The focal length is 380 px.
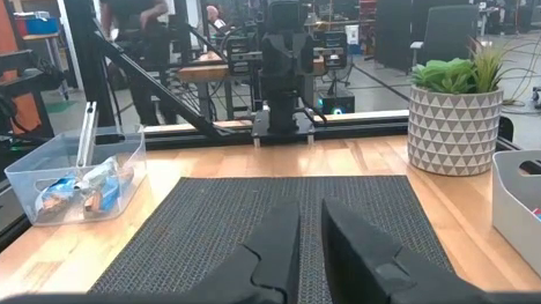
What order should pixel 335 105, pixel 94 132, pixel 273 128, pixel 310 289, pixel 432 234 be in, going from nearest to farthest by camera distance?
pixel 310 289 → pixel 432 234 → pixel 94 132 → pixel 273 128 → pixel 335 105

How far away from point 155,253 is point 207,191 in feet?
0.526

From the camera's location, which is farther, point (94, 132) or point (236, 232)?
point (94, 132)

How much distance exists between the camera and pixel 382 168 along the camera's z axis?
610mm

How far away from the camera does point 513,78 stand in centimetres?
415.2

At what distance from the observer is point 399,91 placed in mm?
3984

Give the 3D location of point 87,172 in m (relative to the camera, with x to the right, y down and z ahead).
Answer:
(-0.233, 0.027, 0.480)

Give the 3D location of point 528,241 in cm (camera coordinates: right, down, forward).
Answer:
(24.9, 8.6, 35.2)

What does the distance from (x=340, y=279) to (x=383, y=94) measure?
403.8 centimetres

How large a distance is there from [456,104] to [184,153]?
1.618 ft

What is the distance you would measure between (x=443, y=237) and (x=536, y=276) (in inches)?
3.68

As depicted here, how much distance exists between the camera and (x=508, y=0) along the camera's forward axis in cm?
406.5

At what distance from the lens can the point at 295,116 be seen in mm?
758

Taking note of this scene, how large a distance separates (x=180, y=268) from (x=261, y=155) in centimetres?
33.8

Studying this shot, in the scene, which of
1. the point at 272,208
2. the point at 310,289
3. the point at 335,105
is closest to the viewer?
the point at 310,289

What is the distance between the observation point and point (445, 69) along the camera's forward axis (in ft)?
1.796

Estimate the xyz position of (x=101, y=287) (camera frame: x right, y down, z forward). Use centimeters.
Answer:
(-16.9, 13.5, 37.6)

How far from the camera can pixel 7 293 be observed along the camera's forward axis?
1.250 ft

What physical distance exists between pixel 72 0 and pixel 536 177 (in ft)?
2.529

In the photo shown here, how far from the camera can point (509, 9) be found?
409.1cm

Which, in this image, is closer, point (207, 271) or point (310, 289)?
point (310, 289)

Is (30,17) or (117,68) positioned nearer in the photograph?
(117,68)

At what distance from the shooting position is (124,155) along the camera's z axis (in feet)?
2.137
